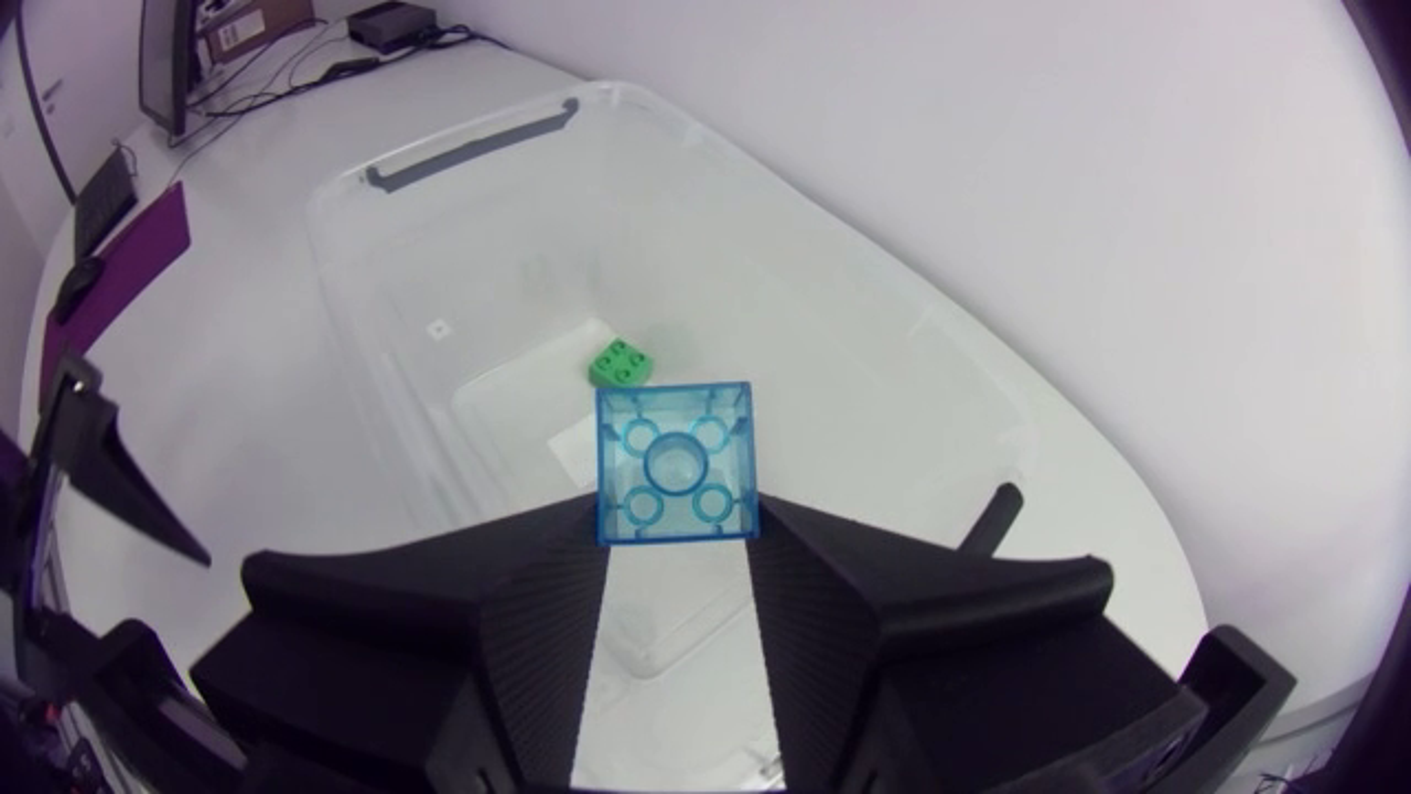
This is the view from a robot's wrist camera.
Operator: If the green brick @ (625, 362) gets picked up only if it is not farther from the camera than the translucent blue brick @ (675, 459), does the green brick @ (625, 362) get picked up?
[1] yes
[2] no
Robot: [2]
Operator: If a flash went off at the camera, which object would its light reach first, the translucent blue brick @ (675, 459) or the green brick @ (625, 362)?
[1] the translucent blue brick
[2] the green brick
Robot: [1]
